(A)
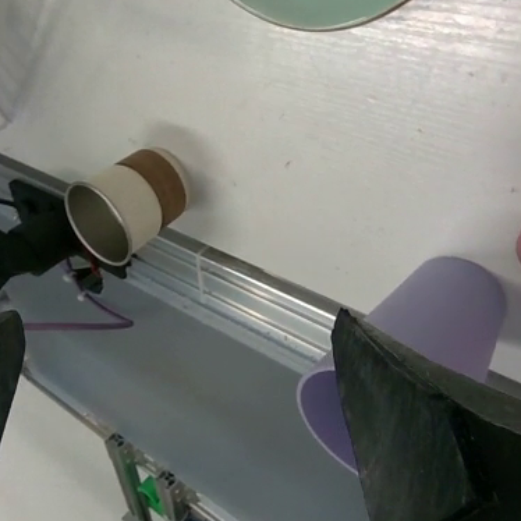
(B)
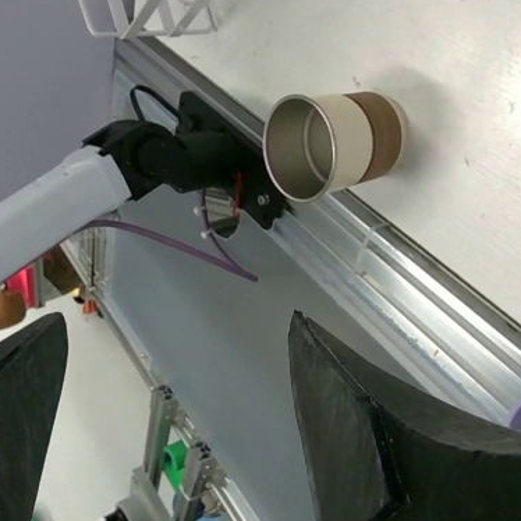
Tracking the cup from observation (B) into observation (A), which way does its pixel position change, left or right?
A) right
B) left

B) left

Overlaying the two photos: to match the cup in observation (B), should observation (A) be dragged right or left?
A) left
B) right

B) right

